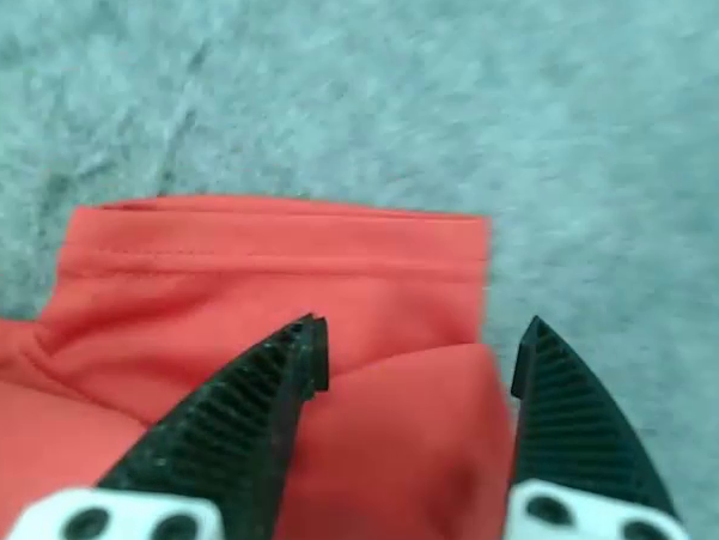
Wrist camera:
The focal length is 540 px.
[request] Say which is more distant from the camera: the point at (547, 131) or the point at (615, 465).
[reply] Of the two, the point at (547, 131) and the point at (615, 465), the farther is the point at (547, 131).
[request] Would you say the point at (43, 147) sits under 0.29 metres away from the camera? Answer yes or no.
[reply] Yes.
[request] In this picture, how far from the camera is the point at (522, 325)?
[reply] The z-distance from the camera to the point at (522, 325) is 0.165 metres.
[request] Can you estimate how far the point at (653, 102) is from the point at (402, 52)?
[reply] Straight-line distance, the point at (402, 52) to the point at (653, 102): 0.073 metres.
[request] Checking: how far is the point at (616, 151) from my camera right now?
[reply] Measured from the camera, the point at (616, 151) is 0.157 metres away.
